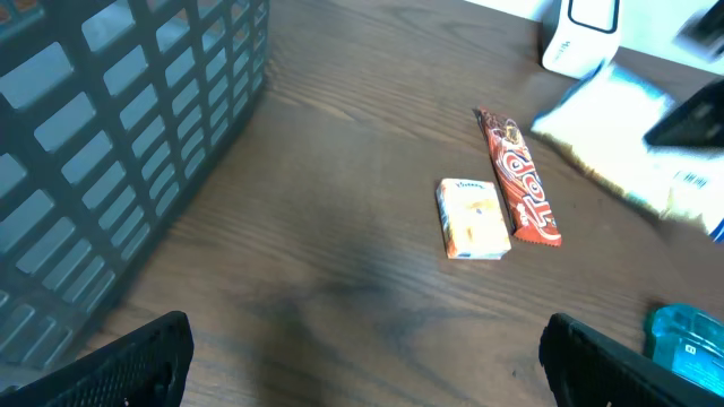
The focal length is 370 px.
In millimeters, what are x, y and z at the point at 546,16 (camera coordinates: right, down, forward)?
(281, -290, 561)

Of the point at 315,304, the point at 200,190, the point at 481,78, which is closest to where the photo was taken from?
the point at 315,304

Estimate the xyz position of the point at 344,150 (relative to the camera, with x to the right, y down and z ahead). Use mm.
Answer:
(-20, -54, 375)

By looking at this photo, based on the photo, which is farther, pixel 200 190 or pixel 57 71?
pixel 200 190

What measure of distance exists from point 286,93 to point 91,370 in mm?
373

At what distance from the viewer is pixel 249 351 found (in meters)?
0.263

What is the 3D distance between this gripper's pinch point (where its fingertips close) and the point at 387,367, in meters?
0.202

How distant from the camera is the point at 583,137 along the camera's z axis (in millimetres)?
417

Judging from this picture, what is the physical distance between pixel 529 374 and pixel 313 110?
32.1cm

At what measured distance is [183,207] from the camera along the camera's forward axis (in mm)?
307

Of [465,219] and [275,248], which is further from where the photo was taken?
[465,219]

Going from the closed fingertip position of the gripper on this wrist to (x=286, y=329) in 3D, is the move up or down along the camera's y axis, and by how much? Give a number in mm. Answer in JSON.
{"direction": "down", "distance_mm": 61}

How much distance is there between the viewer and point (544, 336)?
0.317 feet

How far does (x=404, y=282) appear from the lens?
313 mm

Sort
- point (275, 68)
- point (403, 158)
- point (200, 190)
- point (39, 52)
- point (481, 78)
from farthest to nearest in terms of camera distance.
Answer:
point (481, 78), point (275, 68), point (403, 158), point (200, 190), point (39, 52)

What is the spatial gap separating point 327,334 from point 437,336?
0.289ft

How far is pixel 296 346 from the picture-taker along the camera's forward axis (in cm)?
27.1

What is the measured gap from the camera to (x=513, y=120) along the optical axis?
17.07 inches

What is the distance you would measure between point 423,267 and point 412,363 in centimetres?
8.1

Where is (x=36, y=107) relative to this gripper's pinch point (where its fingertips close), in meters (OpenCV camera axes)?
(-0.118, -0.069, 0.036)

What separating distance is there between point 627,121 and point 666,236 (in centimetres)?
13.3

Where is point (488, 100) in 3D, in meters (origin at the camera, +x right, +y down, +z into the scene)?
(0.155, -0.131, 0.461)

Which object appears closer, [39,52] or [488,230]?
[39,52]

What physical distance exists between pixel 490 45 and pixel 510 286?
0.365 meters

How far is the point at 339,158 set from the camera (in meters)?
0.369

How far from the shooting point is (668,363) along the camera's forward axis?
299 mm

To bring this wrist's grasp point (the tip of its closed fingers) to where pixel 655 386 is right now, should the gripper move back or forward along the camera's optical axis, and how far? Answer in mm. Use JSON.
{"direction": "back", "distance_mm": 34}
